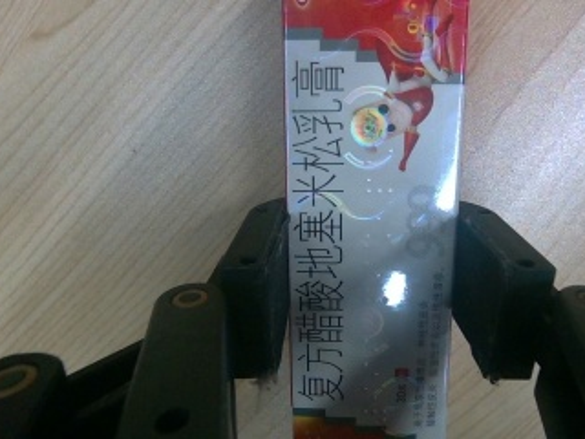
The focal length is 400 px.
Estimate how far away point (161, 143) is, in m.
0.116
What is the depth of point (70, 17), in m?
0.111
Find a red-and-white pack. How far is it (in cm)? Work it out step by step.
Pixel: (373, 61)
Edges: (291, 219), (454, 219)
Apparent size = 454 - 291 = 163 px
Actual size: about 3.6 cm
Depth = focal length * actual size / apparent size = 400 * 3.6 / 163 = 8.8 cm
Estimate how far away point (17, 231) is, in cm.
12.4
